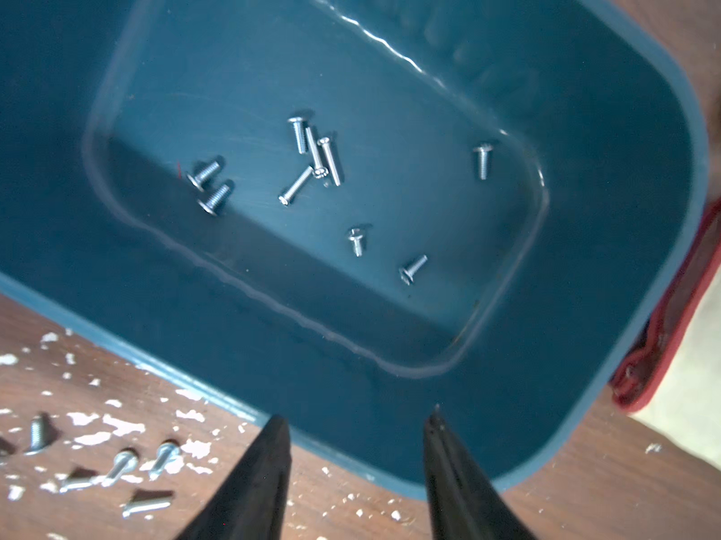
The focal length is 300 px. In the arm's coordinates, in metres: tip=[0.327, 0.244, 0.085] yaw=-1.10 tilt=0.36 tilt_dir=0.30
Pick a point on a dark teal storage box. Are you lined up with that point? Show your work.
Dark teal storage box: at (73, 96)
Going straight down, the gripper lands at: (346, 346)
Gap right in the picture: about -0.121 m
Gap up in the picture: about 0.112 m
Picture right, in the arm's axes = (cos(yaw), sin(yaw)) = (cos(-1.10), sin(-1.10)) = (0.454, -0.891)
Picture up, in the arm's axes = (-sin(yaw), cos(yaw)) = (0.891, 0.454)
Move = gap right * picture right + gap up * picture up = -0.121 * (0.454, -0.891) + 0.112 * (0.891, 0.454) = (0.045, 0.159) m
Target = tip + move = (0.327, 0.244) + (0.045, 0.159) = (0.372, 0.403) m
Distance to move = sqrt(0.045^2 + 0.159^2) = 0.165 m
Lined up (within 0.02 m)? 0.165 >= 0.02, so no
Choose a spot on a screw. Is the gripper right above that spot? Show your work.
Screw: at (407, 272)
Going straight down, the gripper lands at: (346, 346)
Gap right in the picture: about 0.032 m
Gap up in the picture: about 0.038 m
Picture right, in the arm's axes = (cos(yaw), sin(yaw)) = (cos(-1.10), sin(-1.10)) = (0.454, -0.891)
Picture up, in the arm's axes = (-sin(yaw), cos(yaw)) = (0.891, 0.454)
Move = gap right * picture right + gap up * picture up = 0.032 * (0.454, -0.891) + 0.038 * (0.891, 0.454) = (0.048, -0.011) m
Target = tip + move = (0.327, 0.244) + (0.048, -0.011) = (0.375, 0.233) m
Distance to move = sqrt(0.048^2 + (-0.011)^2) = 0.049 m
Lined up (within 0.02 m)? 0.049 >= 0.02, so no
